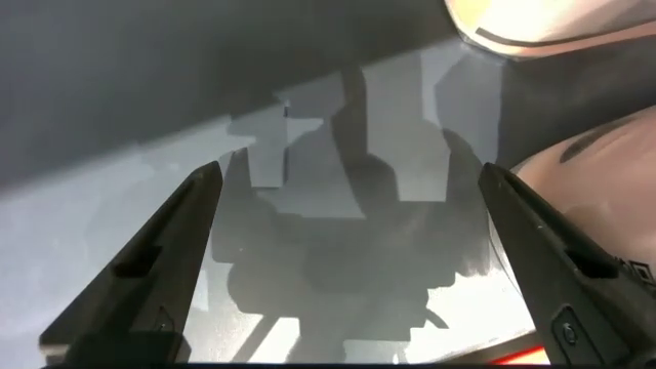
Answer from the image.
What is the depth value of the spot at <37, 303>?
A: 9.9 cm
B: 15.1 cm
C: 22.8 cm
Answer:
B
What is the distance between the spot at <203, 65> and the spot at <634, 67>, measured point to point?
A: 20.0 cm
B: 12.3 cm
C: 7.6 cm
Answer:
A
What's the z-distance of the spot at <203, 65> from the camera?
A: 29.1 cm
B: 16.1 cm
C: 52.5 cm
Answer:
B
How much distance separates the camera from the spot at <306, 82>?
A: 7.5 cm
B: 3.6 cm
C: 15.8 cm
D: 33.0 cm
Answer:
C
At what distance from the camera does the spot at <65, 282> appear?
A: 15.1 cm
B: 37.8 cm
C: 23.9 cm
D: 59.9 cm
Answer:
A
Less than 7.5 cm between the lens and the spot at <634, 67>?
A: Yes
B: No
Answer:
B
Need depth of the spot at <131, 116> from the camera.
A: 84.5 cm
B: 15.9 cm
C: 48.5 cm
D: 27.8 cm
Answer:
B
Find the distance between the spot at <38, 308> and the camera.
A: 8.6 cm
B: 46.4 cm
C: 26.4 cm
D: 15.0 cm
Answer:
D
